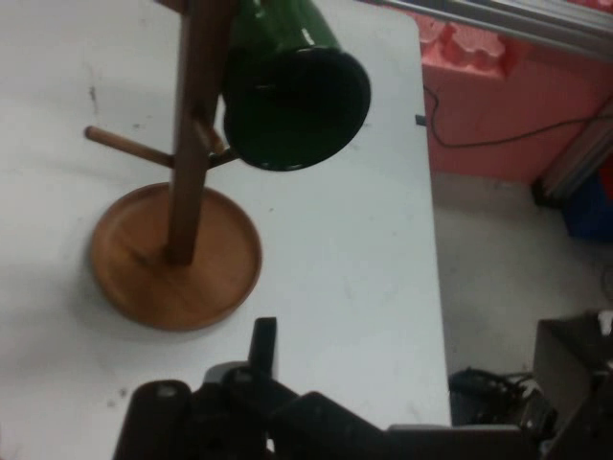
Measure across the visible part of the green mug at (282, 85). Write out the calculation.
Actual span ≈ 8.7 cm
Edge pixels: (223, 85), (369, 85)
Apparent span = 369 − 223 = 146 px
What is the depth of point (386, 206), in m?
0.636
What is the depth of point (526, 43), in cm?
118.0
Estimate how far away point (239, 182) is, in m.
0.607
